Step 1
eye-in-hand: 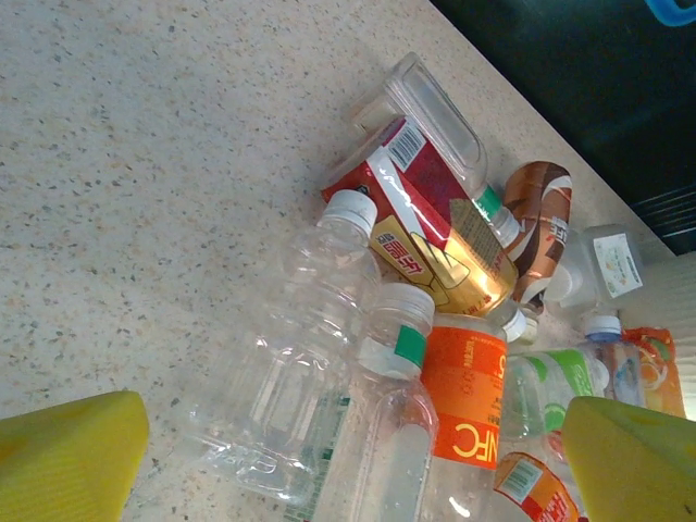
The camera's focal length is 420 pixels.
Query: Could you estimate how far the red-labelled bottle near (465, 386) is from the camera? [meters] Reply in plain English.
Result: Somewhere near 0.251 m.
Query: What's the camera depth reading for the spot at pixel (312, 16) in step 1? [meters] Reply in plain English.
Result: Roughly 0.330 m from the viewpoint.
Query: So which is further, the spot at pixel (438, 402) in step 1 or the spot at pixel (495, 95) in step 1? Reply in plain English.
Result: The more distant is the spot at pixel (495, 95) in step 1.
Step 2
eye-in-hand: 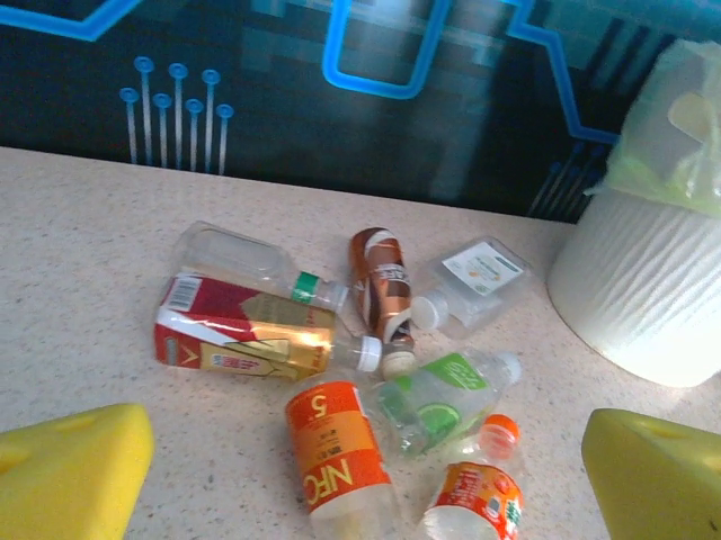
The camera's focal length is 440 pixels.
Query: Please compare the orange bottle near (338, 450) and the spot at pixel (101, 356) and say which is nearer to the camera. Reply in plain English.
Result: The orange bottle near (338, 450) is closer.
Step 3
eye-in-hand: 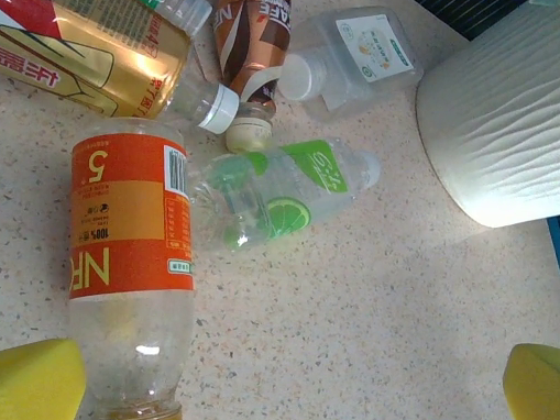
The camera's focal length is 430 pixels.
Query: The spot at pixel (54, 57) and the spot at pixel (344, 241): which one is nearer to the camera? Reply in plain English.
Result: Closer: the spot at pixel (54, 57)
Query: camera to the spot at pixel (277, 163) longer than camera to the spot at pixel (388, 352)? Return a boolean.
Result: False
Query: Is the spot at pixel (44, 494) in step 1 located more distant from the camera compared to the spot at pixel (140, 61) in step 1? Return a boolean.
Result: False
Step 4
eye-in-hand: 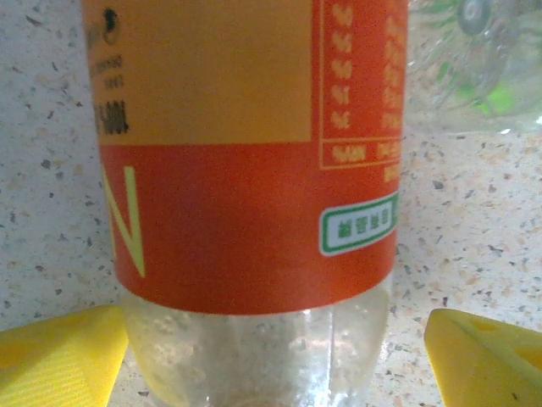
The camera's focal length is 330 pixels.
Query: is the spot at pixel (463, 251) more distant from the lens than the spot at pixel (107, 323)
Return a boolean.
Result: True
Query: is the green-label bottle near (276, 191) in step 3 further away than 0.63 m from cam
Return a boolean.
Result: False
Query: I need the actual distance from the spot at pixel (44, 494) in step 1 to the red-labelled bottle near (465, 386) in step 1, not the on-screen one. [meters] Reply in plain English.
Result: Roughly 0.224 m.
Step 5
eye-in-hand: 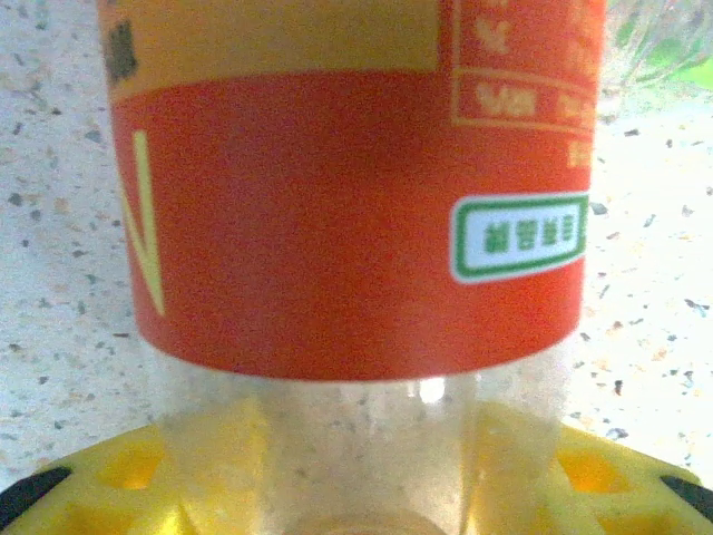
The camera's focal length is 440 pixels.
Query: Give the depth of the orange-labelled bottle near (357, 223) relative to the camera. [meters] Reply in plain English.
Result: Roughly 0.049 m.
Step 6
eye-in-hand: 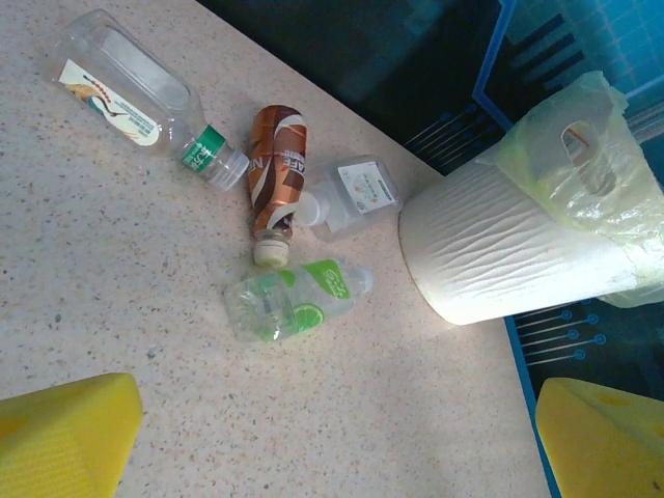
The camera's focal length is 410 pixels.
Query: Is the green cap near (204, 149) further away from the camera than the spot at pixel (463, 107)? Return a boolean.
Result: False
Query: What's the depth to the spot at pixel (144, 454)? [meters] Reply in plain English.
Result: I'd say 0.263 m.
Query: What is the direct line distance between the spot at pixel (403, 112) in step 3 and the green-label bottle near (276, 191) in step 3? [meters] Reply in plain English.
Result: My estimate is 0.286 m.
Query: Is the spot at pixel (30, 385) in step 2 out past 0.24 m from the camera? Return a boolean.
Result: True
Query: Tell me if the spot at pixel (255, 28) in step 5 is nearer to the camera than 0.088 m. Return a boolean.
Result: True
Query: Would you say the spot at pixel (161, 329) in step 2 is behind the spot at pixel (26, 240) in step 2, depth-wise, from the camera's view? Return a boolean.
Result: False
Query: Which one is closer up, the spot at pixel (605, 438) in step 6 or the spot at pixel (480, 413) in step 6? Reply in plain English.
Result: The spot at pixel (605, 438) in step 6 is closer.
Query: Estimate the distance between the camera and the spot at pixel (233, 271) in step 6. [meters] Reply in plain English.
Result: Estimated at 0.369 m.
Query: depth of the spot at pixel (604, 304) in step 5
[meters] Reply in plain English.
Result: Maybe 0.098 m.
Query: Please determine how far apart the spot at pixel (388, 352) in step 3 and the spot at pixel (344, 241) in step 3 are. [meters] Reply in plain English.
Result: Looks like 0.098 m.
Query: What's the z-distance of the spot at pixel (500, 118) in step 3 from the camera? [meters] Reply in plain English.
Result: Around 0.412 m.
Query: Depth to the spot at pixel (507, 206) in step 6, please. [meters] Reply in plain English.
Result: Approximately 0.476 m.
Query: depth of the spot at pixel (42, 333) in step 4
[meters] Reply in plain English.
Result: I'd say 0.072 m.
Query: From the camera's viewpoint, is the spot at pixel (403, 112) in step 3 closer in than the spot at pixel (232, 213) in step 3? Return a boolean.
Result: False
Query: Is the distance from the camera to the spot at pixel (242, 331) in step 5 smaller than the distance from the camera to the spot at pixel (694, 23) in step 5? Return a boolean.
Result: True
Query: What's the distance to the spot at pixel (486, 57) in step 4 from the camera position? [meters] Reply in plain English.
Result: Roughly 0.108 m.
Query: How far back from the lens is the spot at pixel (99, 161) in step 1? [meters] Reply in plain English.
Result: About 0.211 m.
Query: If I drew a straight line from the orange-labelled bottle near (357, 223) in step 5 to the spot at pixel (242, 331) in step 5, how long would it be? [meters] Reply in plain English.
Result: About 0.019 m apart.
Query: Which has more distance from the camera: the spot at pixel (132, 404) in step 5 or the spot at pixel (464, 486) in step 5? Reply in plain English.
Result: The farther one is the spot at pixel (132, 404) in step 5.
